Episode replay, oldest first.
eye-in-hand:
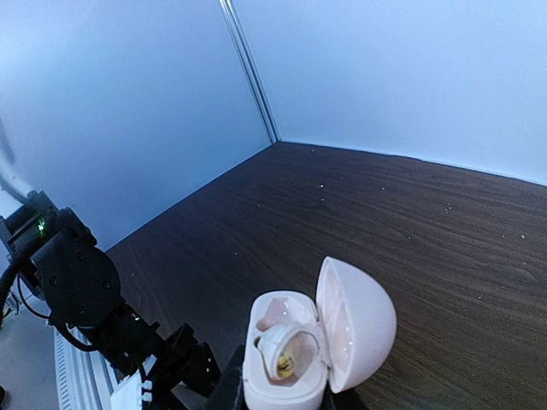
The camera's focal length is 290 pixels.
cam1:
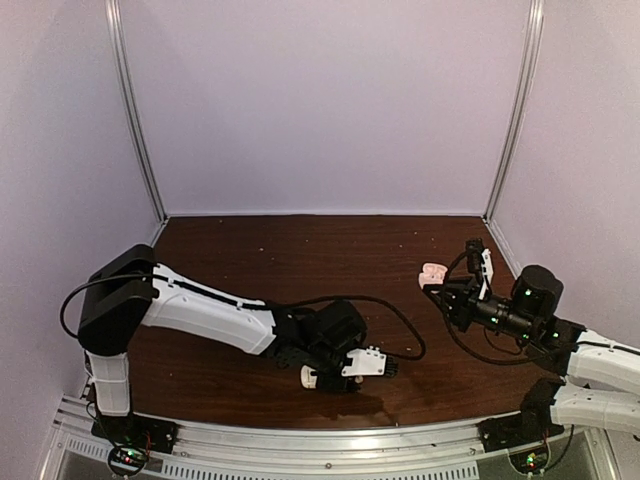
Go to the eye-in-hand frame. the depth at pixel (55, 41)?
519 millimeters
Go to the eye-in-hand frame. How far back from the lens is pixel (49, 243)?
152 millimeters
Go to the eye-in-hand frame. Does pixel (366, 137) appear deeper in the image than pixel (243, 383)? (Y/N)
Y
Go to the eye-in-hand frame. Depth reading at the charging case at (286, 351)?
70 millimeters
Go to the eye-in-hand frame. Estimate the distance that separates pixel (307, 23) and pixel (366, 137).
333 millimeters
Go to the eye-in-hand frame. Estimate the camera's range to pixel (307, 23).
638 millimeters
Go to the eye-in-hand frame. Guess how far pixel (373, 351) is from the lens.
63 millimeters
